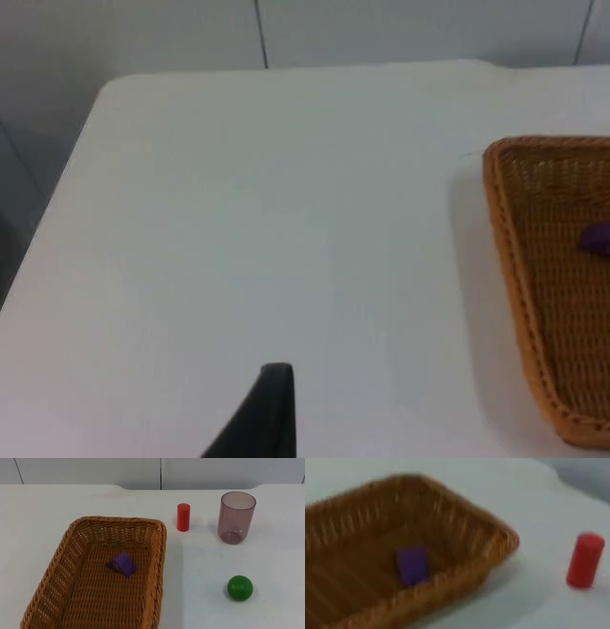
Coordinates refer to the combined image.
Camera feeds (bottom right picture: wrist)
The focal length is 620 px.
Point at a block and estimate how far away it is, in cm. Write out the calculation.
Location: (412, 566)
Opposite edges: (397, 568), (429, 565)
Apparent span = √((429 - 397)² + (568 - 565)²) = 32 px
Actual span ≈ 3.5 cm
Depth = focal length · actual span / apparent span = 620 · 3.5 / 32 = 67.8 cm
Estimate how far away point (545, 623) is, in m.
0.648
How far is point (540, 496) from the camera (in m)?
0.860
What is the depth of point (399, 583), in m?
0.681
